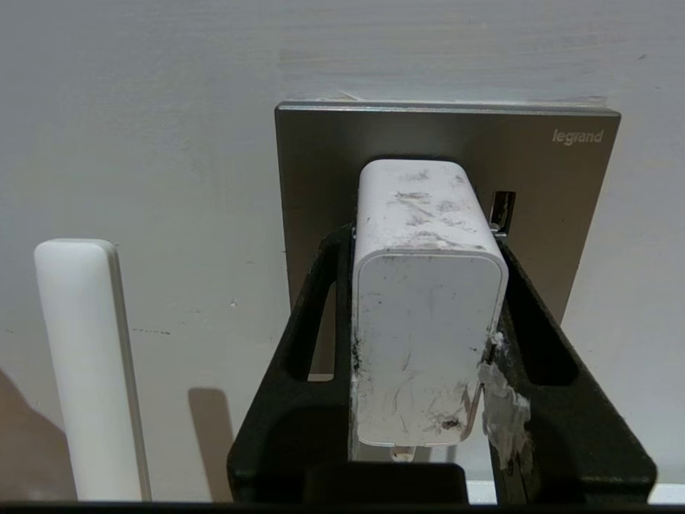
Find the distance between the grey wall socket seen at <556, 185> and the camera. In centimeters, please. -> around 12.8 cm
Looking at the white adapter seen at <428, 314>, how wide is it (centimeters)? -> around 3.0 cm
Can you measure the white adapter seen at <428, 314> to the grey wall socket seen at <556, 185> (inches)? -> around 2.4 in
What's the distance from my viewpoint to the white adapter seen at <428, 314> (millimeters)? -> around 93 mm
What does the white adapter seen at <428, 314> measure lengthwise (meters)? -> around 0.071 m
